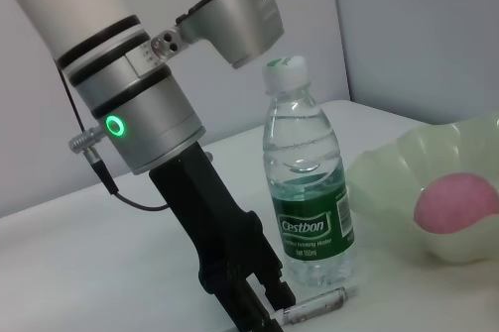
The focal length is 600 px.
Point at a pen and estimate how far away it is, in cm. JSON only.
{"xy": [331, 301], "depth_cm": 46.3}
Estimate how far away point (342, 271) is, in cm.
48.8
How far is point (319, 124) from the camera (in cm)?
44.0
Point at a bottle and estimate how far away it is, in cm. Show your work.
Pixel: (303, 154)
Endpoints: (282, 58), (328, 285)
Span in the image = √((328 − 282)² + (285 − 58)²) = 232 px
Physical span ≈ 18.4 cm
Depth = focal length × physical span ÷ span in the image = 600 × 18.4 ÷ 232 = 47.6 cm
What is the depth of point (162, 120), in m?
0.367
